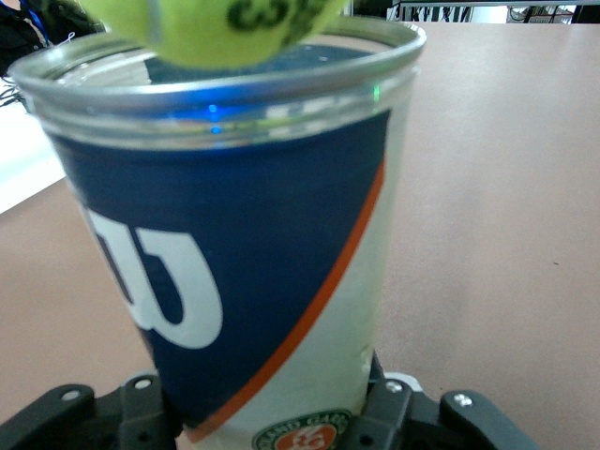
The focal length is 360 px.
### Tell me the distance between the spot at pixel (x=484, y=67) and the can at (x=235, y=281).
75.8 cm

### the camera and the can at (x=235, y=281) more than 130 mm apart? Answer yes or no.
no

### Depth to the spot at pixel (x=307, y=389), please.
9.8 cm

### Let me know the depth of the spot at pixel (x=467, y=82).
62.0 cm

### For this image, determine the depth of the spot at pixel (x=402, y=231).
34.2 cm

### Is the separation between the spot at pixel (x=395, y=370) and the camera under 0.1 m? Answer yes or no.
no

